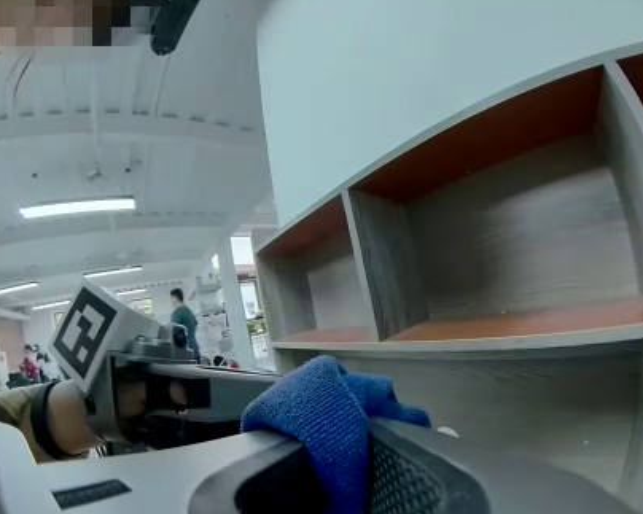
Input: Estimate the real-world distance between the spot at (433, 362) and the spot at (158, 185). Use cm. A rough figure will do. Answer in JSON.
Output: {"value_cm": 329}
Input: Determine the additional camera distance of the spot at (158, 185) over the spot at (261, 451). Use cm. A rough figure will do. Answer in JSON.
Output: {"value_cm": 256}
Input: Which has more distance from the camera: the spot at (128, 325) or the spot at (187, 132)? Answer in JSON.
Output: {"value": "spot at (187, 132)"}
Input: Which lies at the greater depth: the spot at (433, 362) or the spot at (494, 204)? Answer in JSON.
Output: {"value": "spot at (433, 362)"}
Input: I want to know how far the spot at (148, 123) is from the camera. Use cm. A rough figure will do. Answer in JSON.
Output: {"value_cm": 169}
Input: Between the spot at (187, 132) and the spot at (128, 325), what's the distance in cm? A rough figure will do. Answer in JSON.
Output: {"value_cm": 233}
